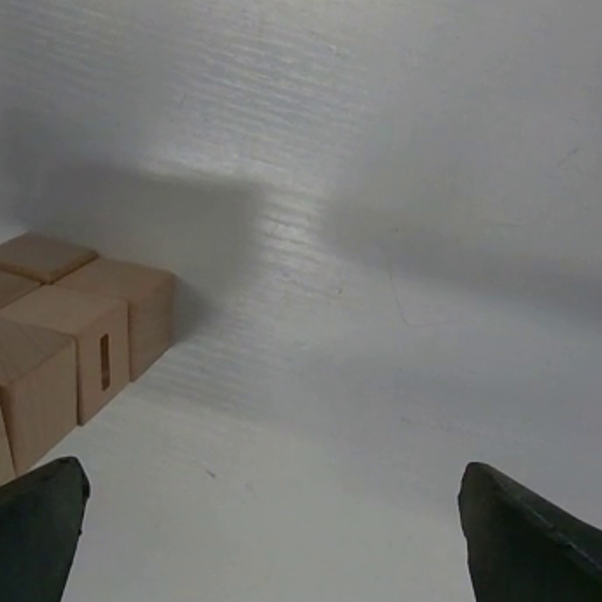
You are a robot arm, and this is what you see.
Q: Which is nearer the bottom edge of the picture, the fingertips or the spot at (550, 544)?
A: The spot at (550, 544).
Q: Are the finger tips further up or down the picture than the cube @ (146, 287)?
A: Down.
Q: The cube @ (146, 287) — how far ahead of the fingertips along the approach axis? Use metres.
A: 0.088 metres.
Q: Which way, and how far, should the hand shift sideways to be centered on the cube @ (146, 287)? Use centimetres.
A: 4.4 centimetres to the left.
